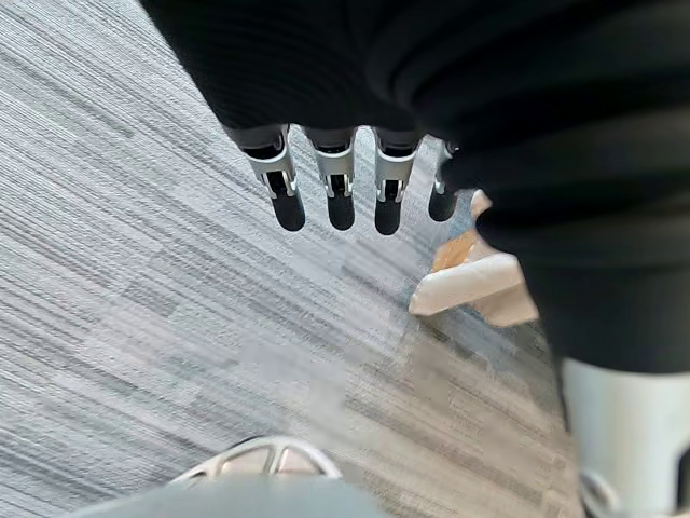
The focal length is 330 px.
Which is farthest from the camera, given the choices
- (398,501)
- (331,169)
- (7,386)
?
(398,501)

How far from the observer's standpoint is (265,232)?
1.890ft

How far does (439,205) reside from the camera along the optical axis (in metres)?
0.18

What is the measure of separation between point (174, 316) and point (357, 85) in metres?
0.53

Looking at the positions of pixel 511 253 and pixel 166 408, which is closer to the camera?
pixel 511 253

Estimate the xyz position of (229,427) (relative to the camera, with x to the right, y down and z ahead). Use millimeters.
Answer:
(-194, 246, 507)

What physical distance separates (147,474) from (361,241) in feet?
1.63

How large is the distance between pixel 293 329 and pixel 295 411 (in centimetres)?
13.4

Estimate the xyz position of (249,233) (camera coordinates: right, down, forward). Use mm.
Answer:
(-182, -62, 566)

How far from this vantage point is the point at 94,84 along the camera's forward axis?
19.85 inches

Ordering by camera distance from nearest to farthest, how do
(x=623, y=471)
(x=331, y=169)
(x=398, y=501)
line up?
(x=623, y=471), (x=331, y=169), (x=398, y=501)

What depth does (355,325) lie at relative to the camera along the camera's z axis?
0.61 m

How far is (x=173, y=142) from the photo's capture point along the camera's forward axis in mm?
538

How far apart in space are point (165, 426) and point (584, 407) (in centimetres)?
56.1

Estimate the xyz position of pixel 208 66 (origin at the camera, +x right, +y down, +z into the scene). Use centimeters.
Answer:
(-3.2, -4.5, 7.2)

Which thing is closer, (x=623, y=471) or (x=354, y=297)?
(x=623, y=471)

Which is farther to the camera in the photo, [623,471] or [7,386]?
[7,386]

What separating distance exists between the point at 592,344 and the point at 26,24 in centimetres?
78.5

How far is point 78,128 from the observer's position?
1.608ft

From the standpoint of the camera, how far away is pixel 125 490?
44.7 cm

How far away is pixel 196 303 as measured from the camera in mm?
519

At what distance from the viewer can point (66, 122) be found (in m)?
0.48

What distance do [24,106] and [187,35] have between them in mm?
631
